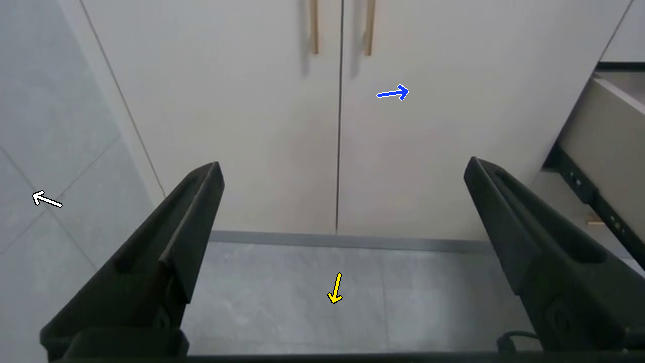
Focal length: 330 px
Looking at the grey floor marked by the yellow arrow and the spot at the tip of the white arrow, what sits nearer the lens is the spot at the tip of the white arrow.
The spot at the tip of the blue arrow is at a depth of 56 centimetres.
